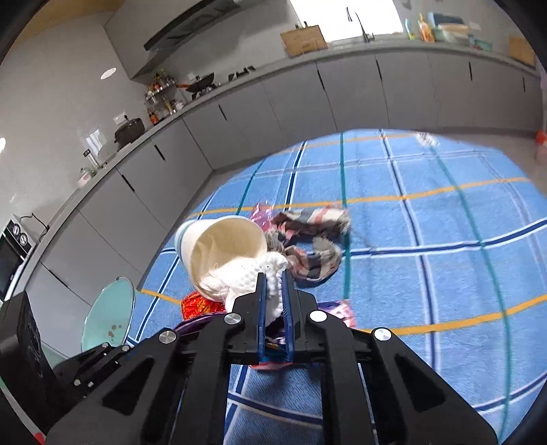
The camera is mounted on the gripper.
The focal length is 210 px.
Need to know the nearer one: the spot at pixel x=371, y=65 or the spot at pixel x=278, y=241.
the spot at pixel x=278, y=241
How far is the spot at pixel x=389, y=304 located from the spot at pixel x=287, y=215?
5.4 inches
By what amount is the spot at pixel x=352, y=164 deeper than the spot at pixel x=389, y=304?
5.8 inches
